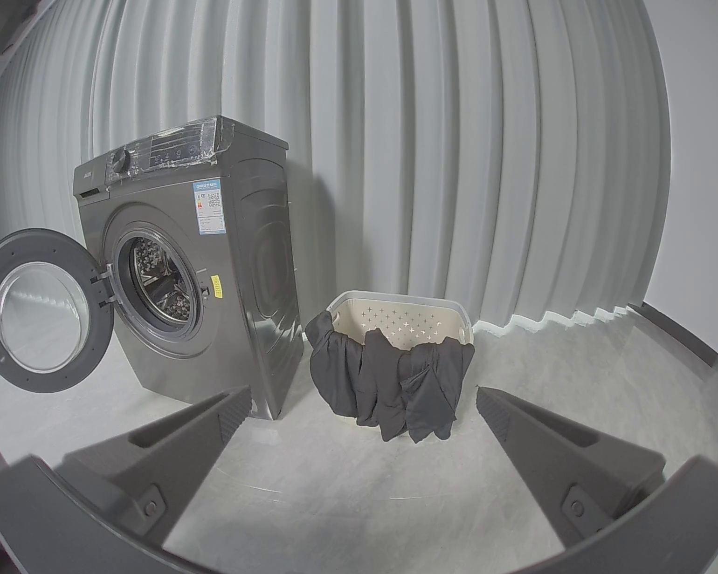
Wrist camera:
Is the distance from the camera to the spot at pixel (x=509, y=321) smaller than the distance from the camera to the basket located at (x=401, y=320)? (yes/no)
Answer:
no
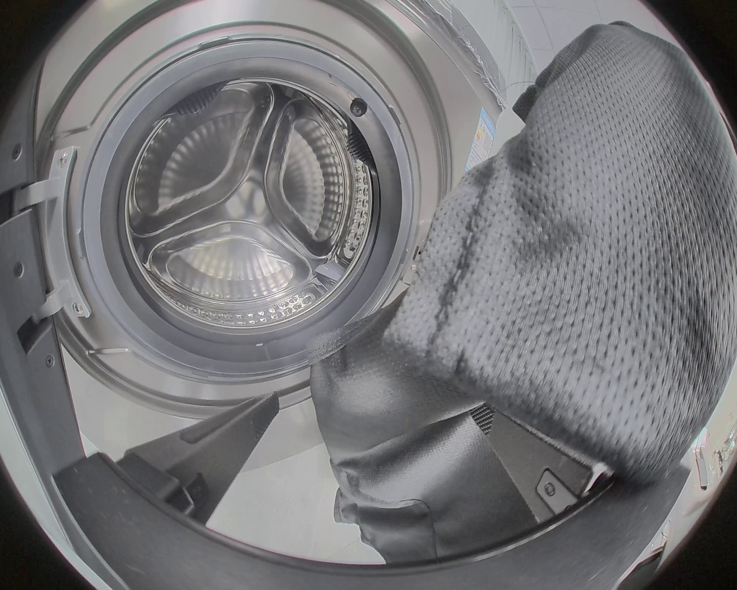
Is the distance from the camera to the spot at pixel (x=247, y=344) smaller than the distance from the camera to the spot at pixel (x=384, y=126)? (yes/no)
Answer:
no
